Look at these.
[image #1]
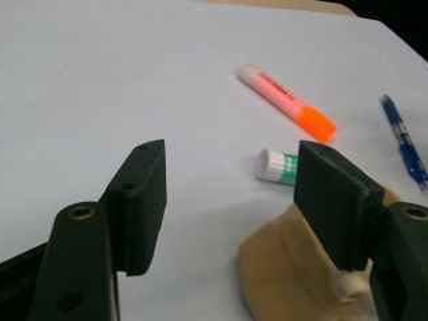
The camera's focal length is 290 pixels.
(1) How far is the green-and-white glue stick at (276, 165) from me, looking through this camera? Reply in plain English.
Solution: The estimated depth of the green-and-white glue stick at (276, 165) from the camera is 22.8 cm.
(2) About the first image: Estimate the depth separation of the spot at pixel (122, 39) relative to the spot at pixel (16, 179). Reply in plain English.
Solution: From the viewpoint, the spot at pixel (122, 39) is farther than the spot at pixel (16, 179) by approximately 11.6 cm.
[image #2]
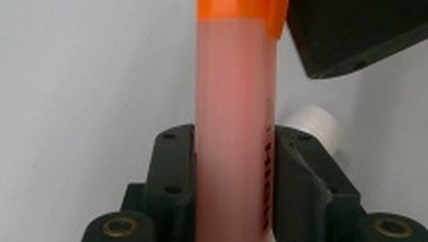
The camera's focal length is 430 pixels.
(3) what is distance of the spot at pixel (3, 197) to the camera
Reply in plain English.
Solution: From the lens, the spot at pixel (3, 197) is about 20.9 cm away.
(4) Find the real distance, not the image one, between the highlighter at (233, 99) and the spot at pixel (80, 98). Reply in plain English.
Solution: The highlighter at (233, 99) and the spot at pixel (80, 98) are 16.6 cm apart.
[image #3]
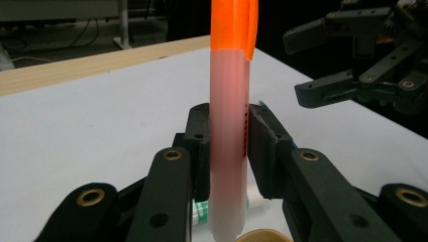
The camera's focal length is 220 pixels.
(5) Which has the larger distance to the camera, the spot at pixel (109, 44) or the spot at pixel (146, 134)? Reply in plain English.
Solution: Of the spot at pixel (109, 44) and the spot at pixel (146, 134), the camera is farther from the spot at pixel (109, 44).
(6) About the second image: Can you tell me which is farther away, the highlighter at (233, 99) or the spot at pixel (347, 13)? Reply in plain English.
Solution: Of the highlighter at (233, 99) and the spot at pixel (347, 13), the one with the larger depth is the spot at pixel (347, 13).
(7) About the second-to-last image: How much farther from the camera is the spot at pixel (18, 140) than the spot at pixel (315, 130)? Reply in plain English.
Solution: Relative to the spot at pixel (315, 130), the spot at pixel (18, 140) is further back by 3.2 cm.
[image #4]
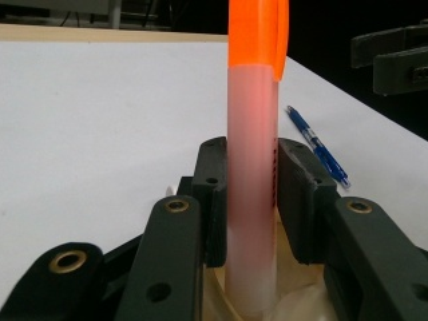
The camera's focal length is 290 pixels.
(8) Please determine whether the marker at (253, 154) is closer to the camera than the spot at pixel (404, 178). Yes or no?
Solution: Yes
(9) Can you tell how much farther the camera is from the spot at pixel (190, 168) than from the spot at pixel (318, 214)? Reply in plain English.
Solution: How much farther the spot at pixel (190, 168) is than the spot at pixel (318, 214) from the camera: 17.8 cm.
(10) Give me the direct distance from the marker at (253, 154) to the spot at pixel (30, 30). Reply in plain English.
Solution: The spot at pixel (30, 30) lies at a distance from the marker at (253, 154) of about 44.4 cm.
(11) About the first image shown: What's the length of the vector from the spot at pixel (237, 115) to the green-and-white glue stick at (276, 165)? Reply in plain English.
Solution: The segment joining the spot at pixel (237, 115) and the green-and-white glue stick at (276, 165) has a length of 7.7 cm.
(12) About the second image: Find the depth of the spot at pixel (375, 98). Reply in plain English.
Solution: The image puts the spot at pixel (375, 98) at a depth of 21.9 cm.
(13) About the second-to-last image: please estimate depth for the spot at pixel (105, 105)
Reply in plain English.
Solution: The camera sees the spot at pixel (105, 105) at a depth of 31.4 cm.
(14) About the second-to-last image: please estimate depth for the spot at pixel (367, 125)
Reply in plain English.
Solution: The spot at pixel (367, 125) has a depth from the camera of 43.3 cm.
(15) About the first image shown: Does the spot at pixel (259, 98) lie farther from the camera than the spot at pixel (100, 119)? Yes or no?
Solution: Yes
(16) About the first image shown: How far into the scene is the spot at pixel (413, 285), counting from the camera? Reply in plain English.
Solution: The range from the camera to the spot at pixel (413, 285) is 5.6 cm.
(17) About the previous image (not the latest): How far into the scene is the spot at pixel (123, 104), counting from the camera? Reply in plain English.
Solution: The spot at pixel (123, 104) lies at roughly 32.3 cm from the camera.
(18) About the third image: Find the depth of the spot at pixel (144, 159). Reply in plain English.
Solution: The image puts the spot at pixel (144, 159) at a depth of 26.1 cm.
